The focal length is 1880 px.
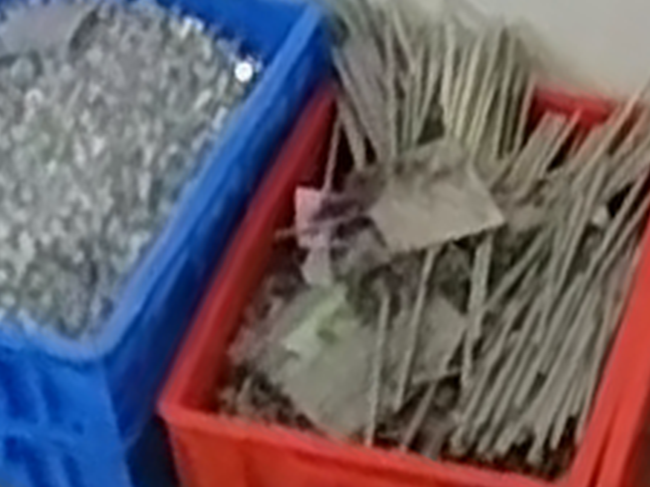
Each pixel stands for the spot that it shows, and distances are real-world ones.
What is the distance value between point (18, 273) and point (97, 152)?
0.133 meters

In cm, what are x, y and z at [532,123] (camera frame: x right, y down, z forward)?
(17.7, -10.3, 159.8)

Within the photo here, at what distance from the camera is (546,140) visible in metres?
1.597

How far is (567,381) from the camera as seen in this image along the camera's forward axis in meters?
1.353

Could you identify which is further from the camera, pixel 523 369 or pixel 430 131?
pixel 430 131

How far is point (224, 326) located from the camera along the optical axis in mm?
1442

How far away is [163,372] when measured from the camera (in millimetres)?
1375

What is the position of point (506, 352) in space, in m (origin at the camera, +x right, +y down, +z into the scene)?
(0.133, 0.081, 1.383)

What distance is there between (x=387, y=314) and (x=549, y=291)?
0.129m

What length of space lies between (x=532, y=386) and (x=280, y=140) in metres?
0.372

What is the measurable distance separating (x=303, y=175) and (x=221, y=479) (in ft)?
0.996

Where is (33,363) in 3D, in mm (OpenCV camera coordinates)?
(-204, 85, 1374)

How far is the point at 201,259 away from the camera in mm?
1490

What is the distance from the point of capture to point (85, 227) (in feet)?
4.786

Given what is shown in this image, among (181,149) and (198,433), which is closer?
(198,433)

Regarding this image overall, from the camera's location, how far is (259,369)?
1.412 meters

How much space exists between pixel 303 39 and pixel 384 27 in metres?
0.074

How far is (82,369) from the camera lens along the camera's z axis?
136.1cm

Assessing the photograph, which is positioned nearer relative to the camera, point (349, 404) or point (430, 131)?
point (349, 404)

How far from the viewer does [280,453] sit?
131.7 centimetres

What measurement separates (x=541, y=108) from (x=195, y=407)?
418 millimetres
